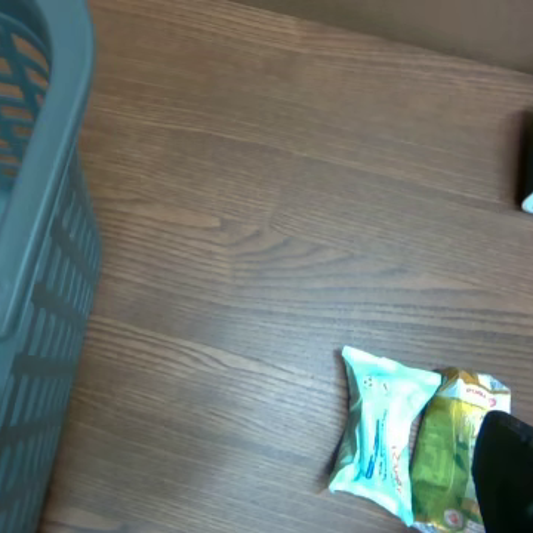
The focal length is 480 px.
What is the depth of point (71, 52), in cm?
19.4
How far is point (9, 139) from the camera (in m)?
0.356
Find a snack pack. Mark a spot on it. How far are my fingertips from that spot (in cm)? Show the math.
Where the fingertips would meet: at (209, 438), depth ≈ 9.5 cm
Snack pack: at (394, 387), depth ≈ 41.5 cm
Ahead = object depth − fingertip depth = 41.5 − 9.5 = 32.0 cm
Right of the fingertips ≈ 15.7 cm
Down from the fingertips ≈ 6.9 cm
Distance = √(ahead² + right² + down²) = √(32.0² + 15.7² + 6.9²) = 36.3 cm
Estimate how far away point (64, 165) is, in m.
0.187
